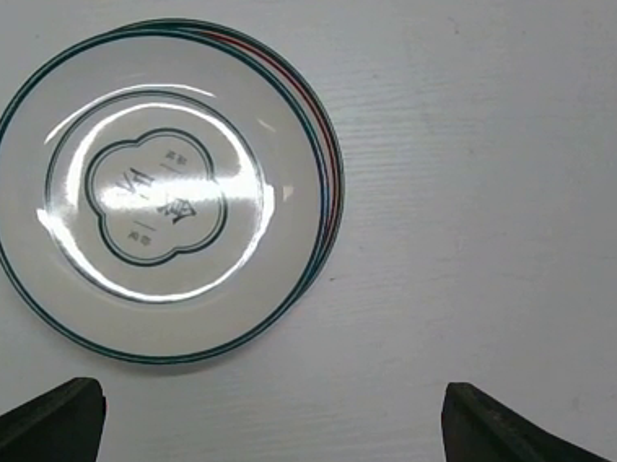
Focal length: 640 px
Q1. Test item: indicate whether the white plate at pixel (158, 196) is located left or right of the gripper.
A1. Left

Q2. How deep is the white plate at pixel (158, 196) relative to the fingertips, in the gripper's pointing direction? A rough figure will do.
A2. Approx. 0.19 m

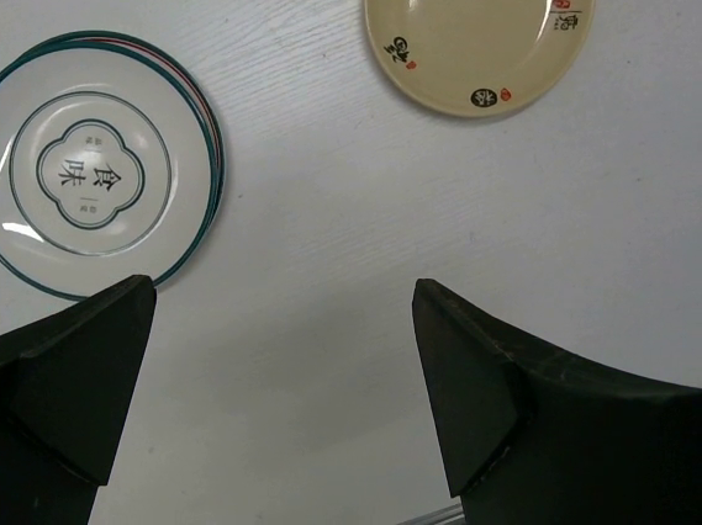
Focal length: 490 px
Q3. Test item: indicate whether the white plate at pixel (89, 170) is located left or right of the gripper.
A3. Left

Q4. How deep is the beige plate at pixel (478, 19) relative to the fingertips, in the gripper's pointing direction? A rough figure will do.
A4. Approx. 0.25 m

